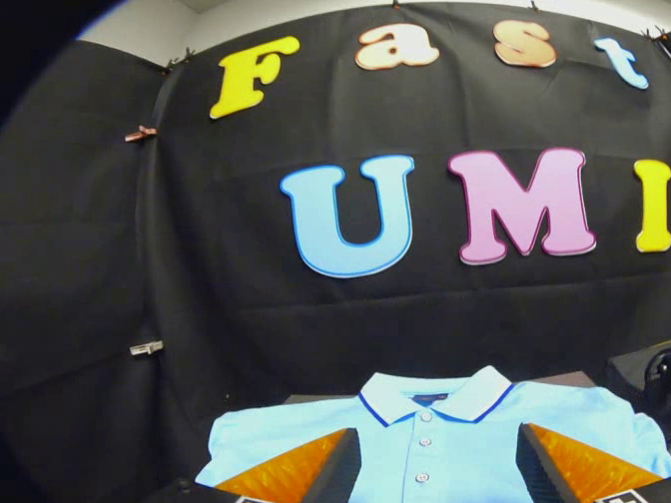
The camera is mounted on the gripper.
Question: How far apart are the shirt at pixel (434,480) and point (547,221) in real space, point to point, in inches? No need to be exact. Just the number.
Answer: 28

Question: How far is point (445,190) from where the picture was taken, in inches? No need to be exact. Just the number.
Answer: 29

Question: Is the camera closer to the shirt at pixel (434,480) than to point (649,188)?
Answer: yes

